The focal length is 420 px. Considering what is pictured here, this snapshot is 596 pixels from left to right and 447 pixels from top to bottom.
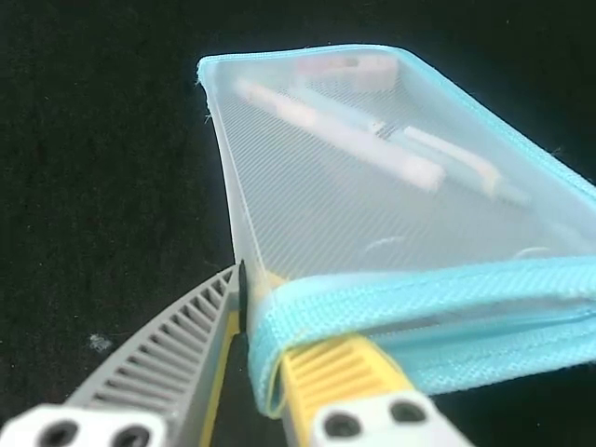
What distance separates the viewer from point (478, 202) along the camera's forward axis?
0.210 meters

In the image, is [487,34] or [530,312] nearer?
[530,312]

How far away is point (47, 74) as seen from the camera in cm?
28.8

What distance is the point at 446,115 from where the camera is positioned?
0.803 ft

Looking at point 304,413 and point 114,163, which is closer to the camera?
point 304,413

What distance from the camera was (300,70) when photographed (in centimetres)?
27.0

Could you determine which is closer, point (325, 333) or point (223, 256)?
point (325, 333)

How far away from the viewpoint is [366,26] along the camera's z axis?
0.304m

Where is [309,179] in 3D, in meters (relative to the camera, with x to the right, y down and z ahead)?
(0.011, -0.020, 0.216)

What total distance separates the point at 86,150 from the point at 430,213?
0.704 ft

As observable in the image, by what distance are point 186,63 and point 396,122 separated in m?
0.148

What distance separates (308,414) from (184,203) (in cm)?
20.6

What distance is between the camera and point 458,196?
21.2cm

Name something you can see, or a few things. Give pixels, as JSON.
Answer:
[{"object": "blue mesh pouch", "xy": [373, 214]}]

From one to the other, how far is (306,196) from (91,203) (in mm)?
144

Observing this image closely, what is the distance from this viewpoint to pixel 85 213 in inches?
10.38

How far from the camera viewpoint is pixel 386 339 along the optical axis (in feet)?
0.376

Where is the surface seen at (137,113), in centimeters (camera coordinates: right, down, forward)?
(-9.9, -6.9, 28.0)
